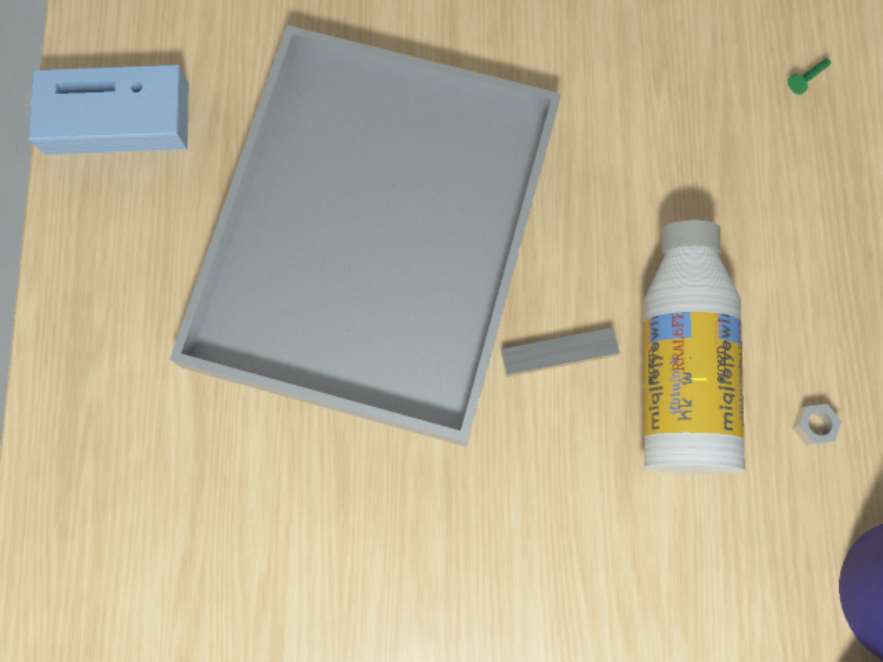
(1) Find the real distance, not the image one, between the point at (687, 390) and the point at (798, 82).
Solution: 20 centimetres.
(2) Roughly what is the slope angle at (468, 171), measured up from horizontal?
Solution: 0 degrees.
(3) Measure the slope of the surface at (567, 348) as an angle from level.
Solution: 0 degrees.
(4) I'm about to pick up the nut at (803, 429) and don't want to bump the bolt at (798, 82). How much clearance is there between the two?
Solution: 18 centimetres.
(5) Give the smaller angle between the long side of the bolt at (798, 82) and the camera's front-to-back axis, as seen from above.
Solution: 54 degrees.
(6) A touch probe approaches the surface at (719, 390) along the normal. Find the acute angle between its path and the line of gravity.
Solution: 16 degrees.
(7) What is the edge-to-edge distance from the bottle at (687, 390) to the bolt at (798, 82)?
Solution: 11 centimetres.
